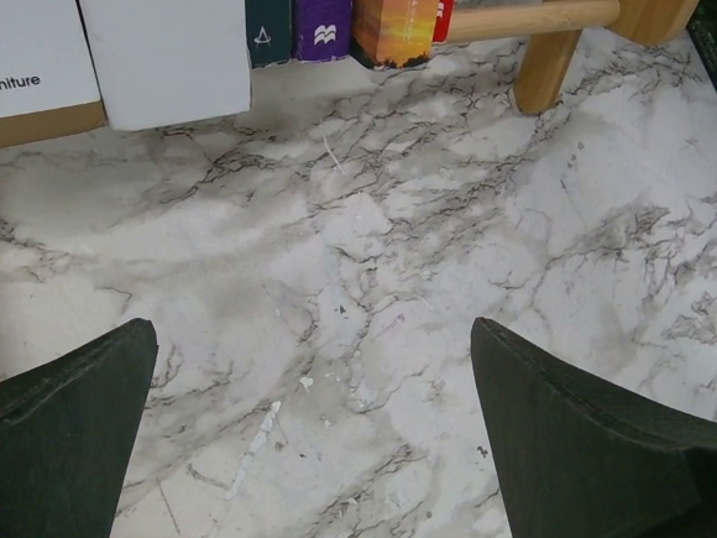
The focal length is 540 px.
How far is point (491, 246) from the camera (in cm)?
36.1
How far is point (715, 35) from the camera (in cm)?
43.7
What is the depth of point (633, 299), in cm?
40.6
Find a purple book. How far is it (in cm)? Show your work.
Pixel: (334, 1)
Endpoints: (293, 10), (351, 10)
Span in the image = 351 - 293 = 58 px
Physical span: about 2.1 cm
Depth = focal length * physical span / span in the image = 540 * 2.1 / 58 = 19.6 cm
